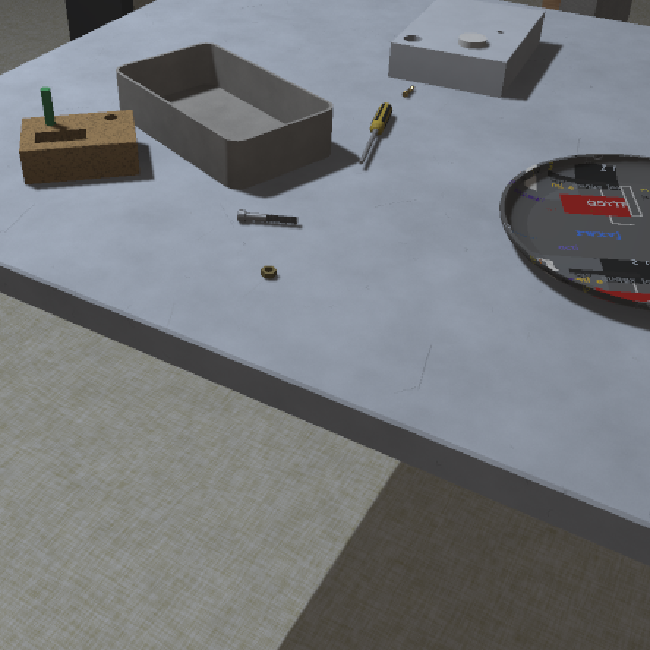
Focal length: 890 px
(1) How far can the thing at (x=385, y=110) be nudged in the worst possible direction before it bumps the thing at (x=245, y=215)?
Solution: 10.0 cm
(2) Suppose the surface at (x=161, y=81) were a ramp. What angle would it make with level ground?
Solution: 90 degrees
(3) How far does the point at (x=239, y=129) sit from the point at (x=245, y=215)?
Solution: 15.4 cm
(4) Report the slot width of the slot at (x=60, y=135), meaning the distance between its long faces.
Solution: 2.0 cm
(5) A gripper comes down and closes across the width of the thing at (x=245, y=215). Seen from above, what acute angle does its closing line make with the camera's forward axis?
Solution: 6 degrees
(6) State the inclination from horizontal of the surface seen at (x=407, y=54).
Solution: 90 degrees
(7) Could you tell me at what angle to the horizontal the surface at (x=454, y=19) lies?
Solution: 0 degrees
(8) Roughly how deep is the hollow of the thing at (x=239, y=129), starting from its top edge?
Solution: 4.1 cm
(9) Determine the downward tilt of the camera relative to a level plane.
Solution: 38 degrees
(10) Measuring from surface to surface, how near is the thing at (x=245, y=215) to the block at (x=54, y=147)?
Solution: 10.8 cm
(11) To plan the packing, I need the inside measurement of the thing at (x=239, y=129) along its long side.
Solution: 18.4 cm
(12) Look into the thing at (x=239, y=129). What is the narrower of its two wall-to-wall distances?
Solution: 10.4 cm
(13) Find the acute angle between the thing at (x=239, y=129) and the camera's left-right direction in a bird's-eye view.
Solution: 49 degrees
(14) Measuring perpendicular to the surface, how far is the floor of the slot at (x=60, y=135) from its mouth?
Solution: 0.8 cm
